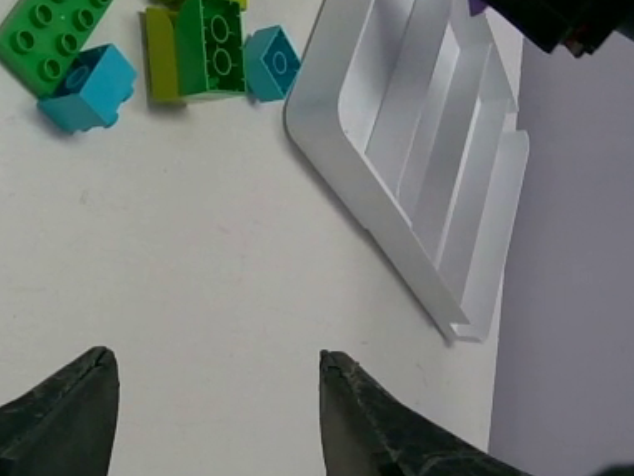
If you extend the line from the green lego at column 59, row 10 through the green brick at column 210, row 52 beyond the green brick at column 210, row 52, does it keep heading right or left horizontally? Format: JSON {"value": "right"}
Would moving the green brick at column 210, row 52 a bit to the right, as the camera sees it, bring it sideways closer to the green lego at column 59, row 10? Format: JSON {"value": "no"}
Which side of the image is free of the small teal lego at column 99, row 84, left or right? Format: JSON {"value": "right"}
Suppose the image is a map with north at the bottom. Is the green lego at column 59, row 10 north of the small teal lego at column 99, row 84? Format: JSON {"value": "no"}
